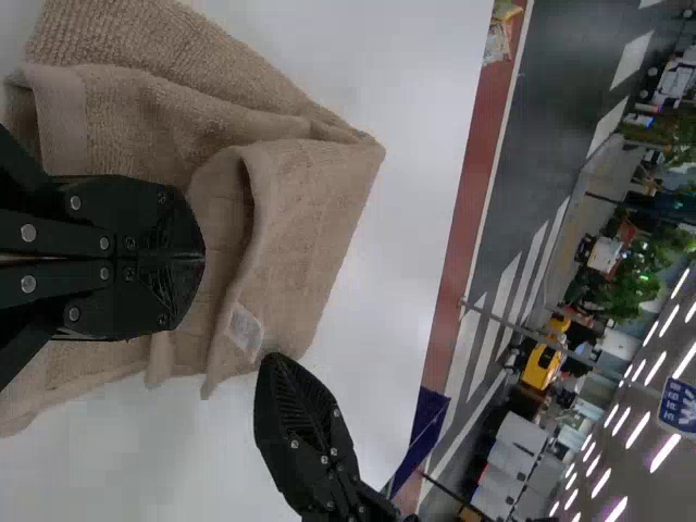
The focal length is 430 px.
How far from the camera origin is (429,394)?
2373 millimetres

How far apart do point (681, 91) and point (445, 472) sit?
7.535 metres

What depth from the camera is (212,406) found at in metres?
0.340

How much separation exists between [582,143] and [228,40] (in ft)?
19.905

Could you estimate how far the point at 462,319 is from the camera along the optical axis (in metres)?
3.999

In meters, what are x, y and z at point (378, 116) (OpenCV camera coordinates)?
(0.027, -0.119, 0.363)

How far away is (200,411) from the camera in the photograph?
331 mm

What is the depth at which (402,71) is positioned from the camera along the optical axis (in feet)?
1.194

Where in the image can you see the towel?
(299, 207)

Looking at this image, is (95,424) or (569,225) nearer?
(95,424)

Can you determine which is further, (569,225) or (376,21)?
(569,225)

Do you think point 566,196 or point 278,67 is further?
point 566,196

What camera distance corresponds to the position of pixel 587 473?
308.73 inches

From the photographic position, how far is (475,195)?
302.9 centimetres

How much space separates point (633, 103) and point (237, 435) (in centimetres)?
938.4

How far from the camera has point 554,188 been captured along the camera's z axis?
5026 millimetres

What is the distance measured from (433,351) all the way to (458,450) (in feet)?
12.564

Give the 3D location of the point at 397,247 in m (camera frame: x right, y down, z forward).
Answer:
(0.056, -0.011, 0.482)
